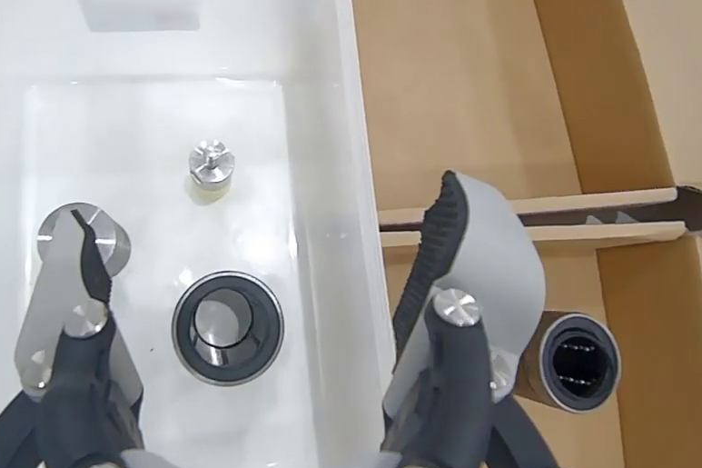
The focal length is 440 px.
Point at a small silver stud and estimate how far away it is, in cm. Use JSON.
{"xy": [211, 167], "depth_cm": 23.7}
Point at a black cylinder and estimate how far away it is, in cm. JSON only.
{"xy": [580, 364], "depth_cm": 23.8}
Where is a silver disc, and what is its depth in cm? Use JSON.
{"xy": [119, 249], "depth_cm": 23.7}
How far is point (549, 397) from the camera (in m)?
0.219
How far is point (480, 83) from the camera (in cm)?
33.0
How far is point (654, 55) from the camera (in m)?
0.289
